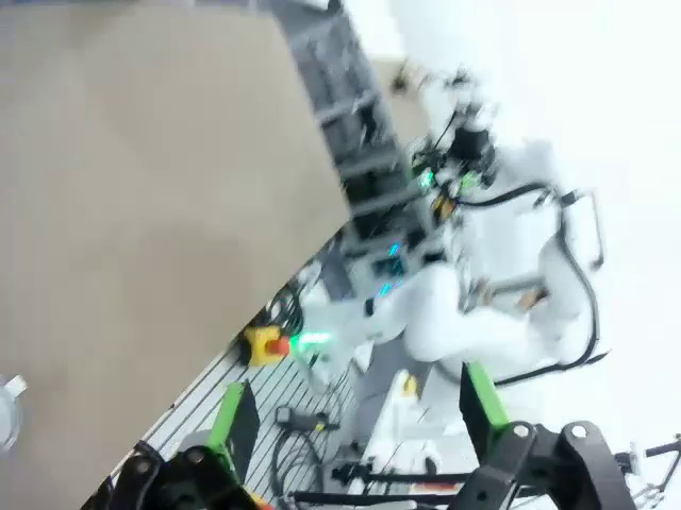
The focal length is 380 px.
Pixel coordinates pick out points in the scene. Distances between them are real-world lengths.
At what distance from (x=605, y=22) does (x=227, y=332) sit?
4.027m

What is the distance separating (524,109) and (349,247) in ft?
7.174

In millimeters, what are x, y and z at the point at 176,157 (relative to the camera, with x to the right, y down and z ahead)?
(-268, -181, 540)

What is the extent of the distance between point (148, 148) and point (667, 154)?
4275 mm

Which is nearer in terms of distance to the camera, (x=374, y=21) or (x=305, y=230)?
(x=305, y=230)

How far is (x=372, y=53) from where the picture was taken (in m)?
2.229

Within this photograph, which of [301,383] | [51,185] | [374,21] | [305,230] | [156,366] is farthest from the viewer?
[374,21]

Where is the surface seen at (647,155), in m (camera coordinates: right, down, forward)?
(2.964, -1.175, 2.863)

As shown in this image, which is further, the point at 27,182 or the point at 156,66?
the point at 156,66

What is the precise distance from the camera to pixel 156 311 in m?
0.477

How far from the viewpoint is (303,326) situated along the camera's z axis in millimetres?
952

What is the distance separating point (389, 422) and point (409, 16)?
365.0cm

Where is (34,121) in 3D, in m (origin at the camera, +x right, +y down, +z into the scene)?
(-0.379, -0.185, 0.327)

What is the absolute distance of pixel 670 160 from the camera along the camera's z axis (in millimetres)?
2767

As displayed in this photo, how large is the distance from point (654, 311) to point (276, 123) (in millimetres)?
3786

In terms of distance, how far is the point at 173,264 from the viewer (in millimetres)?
515

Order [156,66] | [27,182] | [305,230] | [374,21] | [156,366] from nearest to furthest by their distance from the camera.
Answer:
[27,182]
[156,366]
[156,66]
[305,230]
[374,21]

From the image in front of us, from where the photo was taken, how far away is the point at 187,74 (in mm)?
574

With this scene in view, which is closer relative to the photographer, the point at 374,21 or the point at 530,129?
the point at 374,21

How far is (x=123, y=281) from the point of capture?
1.433 ft

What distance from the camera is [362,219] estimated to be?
2971 mm

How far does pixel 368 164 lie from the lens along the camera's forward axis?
259.6 centimetres

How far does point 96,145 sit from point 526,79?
3.727 meters
